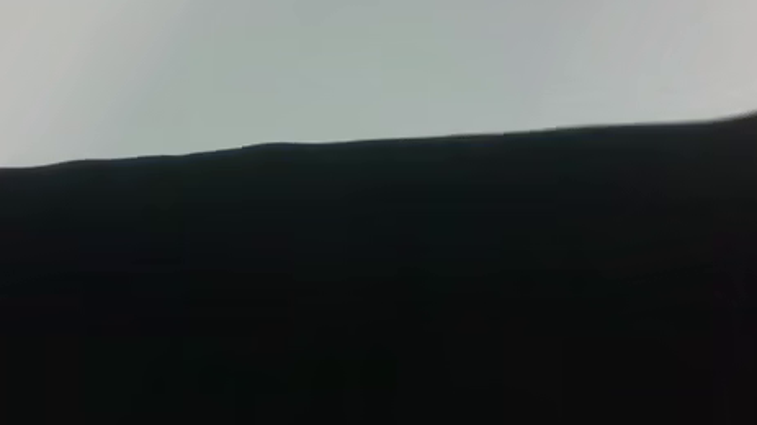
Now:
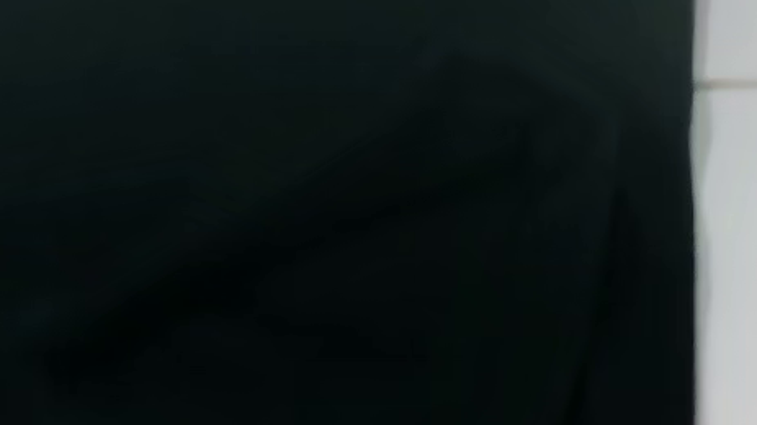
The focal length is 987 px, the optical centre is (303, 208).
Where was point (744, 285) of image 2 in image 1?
out of view
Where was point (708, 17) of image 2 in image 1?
out of view
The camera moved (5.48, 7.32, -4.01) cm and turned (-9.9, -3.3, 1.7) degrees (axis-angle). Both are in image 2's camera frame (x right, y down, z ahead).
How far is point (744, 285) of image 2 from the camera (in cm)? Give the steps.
In image 1: out of view, so can't triangulate
Estimated depth ≈ 27.1 cm
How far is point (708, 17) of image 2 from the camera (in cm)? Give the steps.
In image 1: out of view, so can't triangulate
Estimated depth ≈ 33.8 cm
